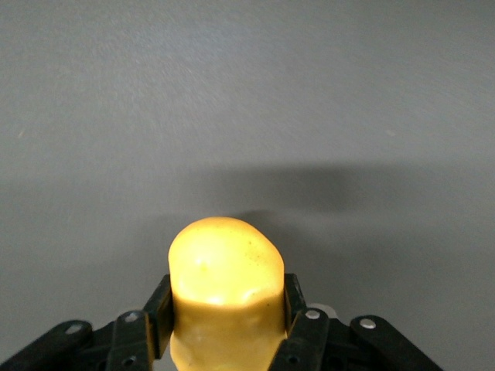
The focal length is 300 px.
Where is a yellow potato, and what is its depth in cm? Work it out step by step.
Location: (226, 267)
Endpoints: (172, 295), (283, 293)
Span in the image = √((283 - 172)² + (295 - 293)²) = 111 px
Real span ≈ 5.2 cm
Depth = focal length × real span / span in the image = 300 × 5.2 / 111 = 14.1 cm
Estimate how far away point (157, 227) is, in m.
0.209
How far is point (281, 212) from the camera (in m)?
0.205
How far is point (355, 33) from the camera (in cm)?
18.4
